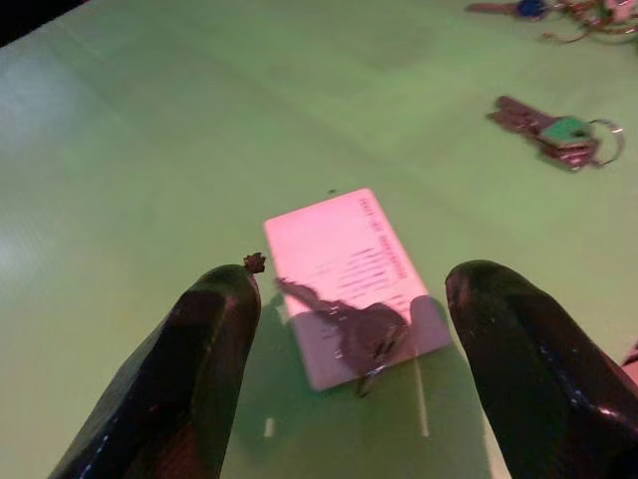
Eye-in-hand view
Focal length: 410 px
Let me know the depth of the spot at (283, 103). I need it in cm. Leave out the unit.
24

How far back from the lens is the spot at (532, 259) in cm? Leave out the unit.
16

Length of the straight line joining the spot at (15, 173) and the spot at (330, 284) in cm? Leave out the unit.
22

nearer the camera? the spot at (201, 365) or the spot at (431, 371)
spot at (201, 365)

